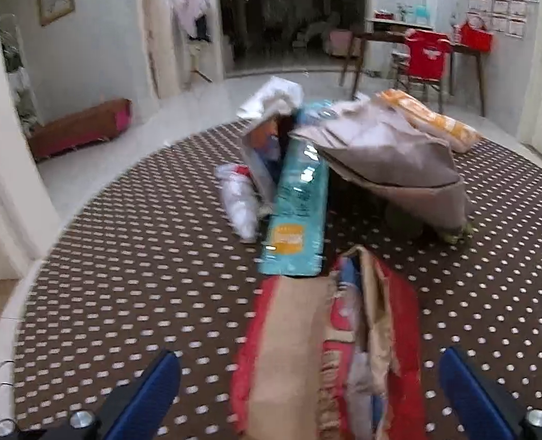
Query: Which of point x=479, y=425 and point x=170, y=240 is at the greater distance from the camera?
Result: That would be point x=170, y=240.
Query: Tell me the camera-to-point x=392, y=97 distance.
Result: It's about 341 mm away.
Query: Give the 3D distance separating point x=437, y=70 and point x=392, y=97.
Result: Roughly 2658 mm.
